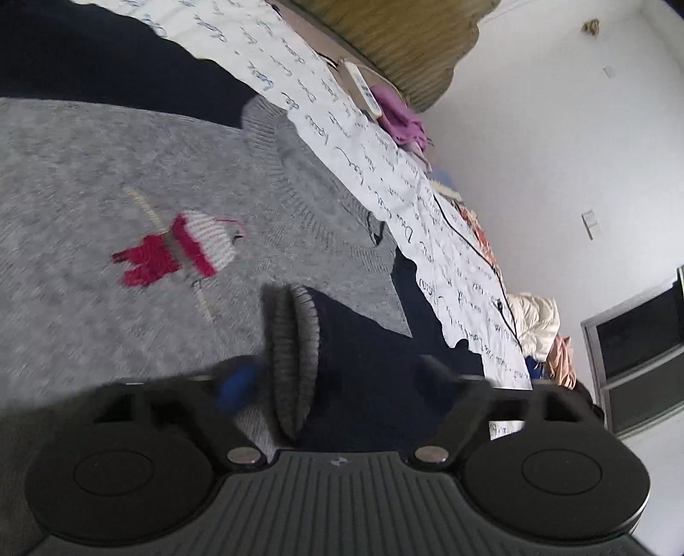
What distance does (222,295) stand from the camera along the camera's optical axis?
14.3 centimetres

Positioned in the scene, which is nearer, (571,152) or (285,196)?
(285,196)

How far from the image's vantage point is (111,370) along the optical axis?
0.089 m

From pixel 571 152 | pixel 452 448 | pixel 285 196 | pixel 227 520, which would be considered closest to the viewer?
pixel 227 520

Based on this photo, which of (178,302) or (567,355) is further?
(567,355)

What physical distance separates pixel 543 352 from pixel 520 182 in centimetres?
126.2

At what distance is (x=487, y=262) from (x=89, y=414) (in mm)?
734

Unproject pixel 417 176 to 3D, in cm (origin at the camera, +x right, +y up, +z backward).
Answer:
(14.4, 19.7, -54.9)

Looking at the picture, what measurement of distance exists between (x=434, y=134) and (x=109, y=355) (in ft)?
6.498

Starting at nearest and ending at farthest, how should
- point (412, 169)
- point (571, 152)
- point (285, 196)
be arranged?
point (285, 196), point (412, 169), point (571, 152)

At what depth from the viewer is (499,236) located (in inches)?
66.89

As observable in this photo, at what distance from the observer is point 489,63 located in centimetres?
141.3

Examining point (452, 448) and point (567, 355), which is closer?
point (452, 448)

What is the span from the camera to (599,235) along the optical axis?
1.419 m

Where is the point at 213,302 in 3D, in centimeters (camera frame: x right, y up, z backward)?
(-5.8, -0.8, -13.8)

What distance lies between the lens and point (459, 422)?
2.77 inches

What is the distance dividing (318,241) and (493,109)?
1.884 meters

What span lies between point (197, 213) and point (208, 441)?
0.119 m

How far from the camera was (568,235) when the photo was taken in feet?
4.973

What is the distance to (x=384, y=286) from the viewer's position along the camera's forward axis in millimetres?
284

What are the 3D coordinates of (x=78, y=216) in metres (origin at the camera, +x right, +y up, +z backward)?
(-0.104, 0.027, -0.093)

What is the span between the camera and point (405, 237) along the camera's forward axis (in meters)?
0.382

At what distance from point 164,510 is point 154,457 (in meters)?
0.015
